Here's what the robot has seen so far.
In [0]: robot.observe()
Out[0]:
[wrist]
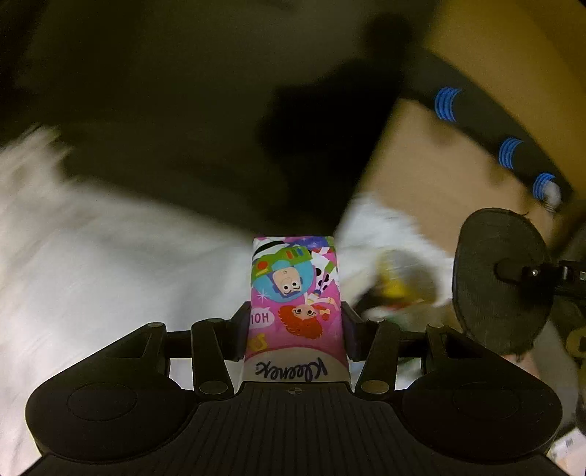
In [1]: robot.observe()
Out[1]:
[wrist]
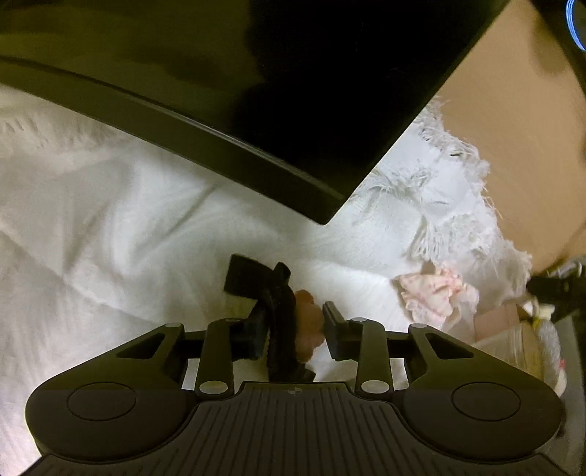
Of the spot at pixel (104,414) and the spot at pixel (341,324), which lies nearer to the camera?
The spot at pixel (104,414) sits closer.
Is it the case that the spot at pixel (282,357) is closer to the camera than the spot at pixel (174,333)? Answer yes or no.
No
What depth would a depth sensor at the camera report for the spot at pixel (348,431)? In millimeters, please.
Roughly 46 mm from the viewpoint.
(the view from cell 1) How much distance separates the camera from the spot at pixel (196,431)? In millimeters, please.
Approximately 45 mm.
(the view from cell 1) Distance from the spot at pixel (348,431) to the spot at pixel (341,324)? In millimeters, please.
Straight line: 58 mm.
